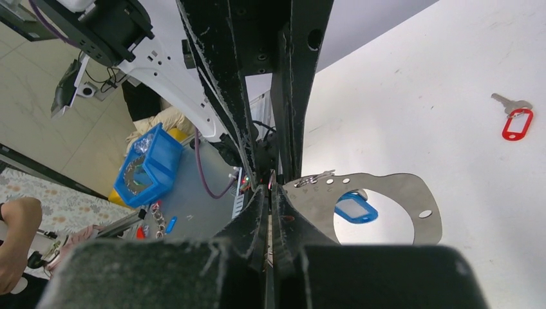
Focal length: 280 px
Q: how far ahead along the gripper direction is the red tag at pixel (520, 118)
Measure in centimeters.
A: about 17.8cm
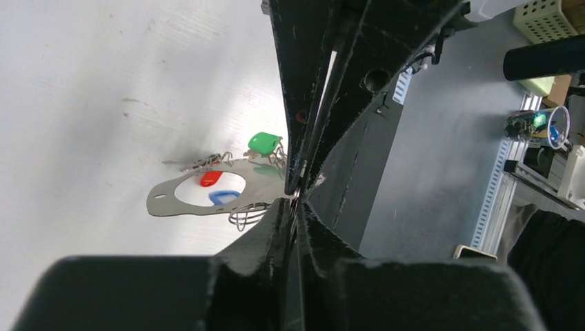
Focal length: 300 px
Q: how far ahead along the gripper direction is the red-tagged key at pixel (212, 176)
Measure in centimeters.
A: about 14.7cm
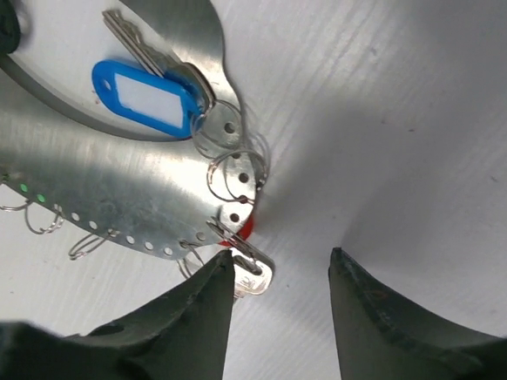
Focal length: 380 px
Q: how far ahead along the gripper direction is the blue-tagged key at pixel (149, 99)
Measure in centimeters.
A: about 4.4cm
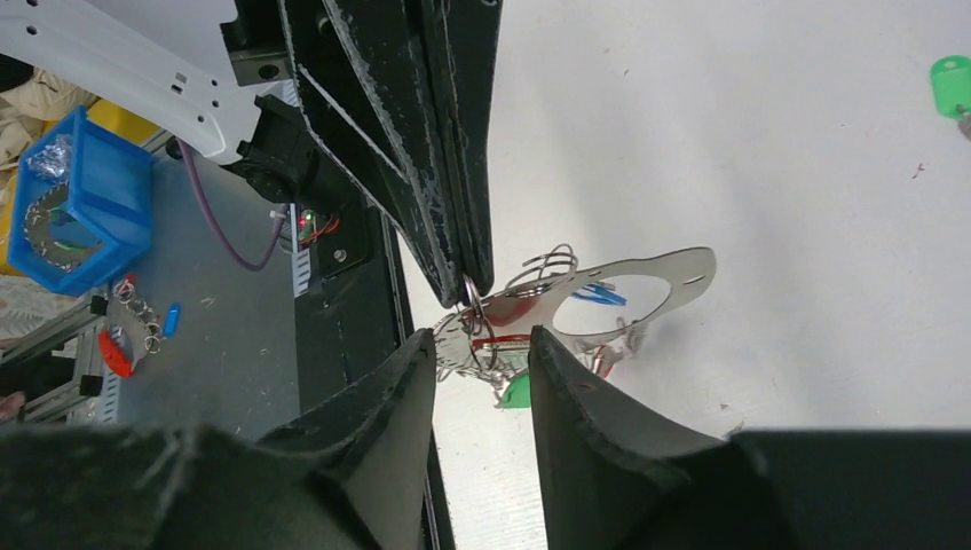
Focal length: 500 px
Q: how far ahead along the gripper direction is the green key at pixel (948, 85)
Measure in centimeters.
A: about 23.4cm
